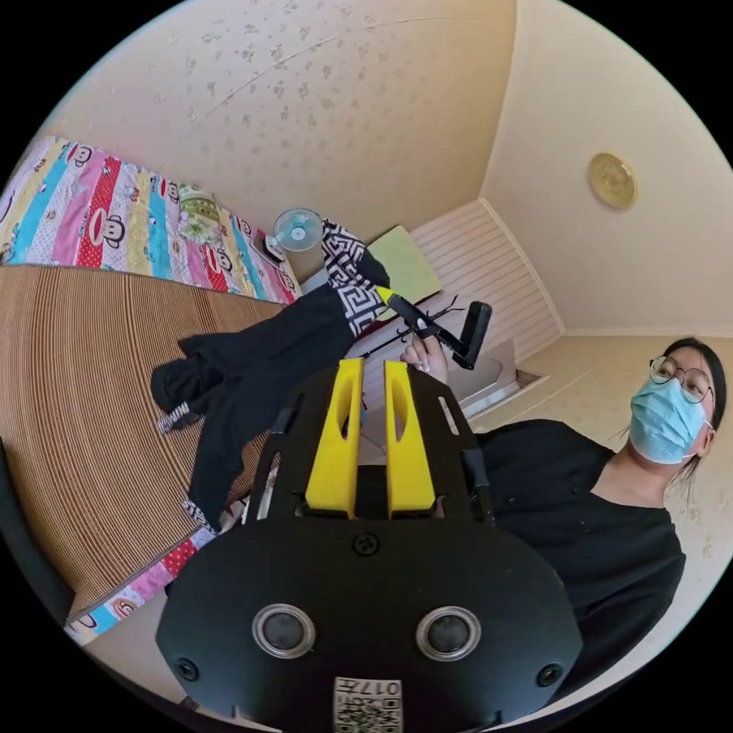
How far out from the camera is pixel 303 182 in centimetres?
142.8

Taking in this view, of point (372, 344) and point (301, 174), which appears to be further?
point (372, 344)

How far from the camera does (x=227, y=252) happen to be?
1.177 metres

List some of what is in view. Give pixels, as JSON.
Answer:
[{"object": "black long sleeve", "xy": [258, 365]}]

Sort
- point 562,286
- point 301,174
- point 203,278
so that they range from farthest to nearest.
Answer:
1. point 562,286
2. point 301,174
3. point 203,278

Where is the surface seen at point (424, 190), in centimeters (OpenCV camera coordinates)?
(66.2, -205.3, 214.7)

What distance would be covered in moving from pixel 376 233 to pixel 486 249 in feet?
5.217

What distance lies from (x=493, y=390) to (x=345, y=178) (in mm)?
2886

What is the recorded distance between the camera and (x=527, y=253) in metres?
2.479

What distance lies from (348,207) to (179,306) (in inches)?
75.86

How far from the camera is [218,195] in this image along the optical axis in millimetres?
1122

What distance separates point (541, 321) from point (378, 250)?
2500 millimetres

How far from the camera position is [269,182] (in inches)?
49.86

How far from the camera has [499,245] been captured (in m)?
2.682

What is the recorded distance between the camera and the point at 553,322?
8.569 feet

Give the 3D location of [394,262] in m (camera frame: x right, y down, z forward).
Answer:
(0.350, -1.340, 2.766)

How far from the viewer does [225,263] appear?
1.119 meters

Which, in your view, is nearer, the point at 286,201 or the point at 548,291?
the point at 286,201
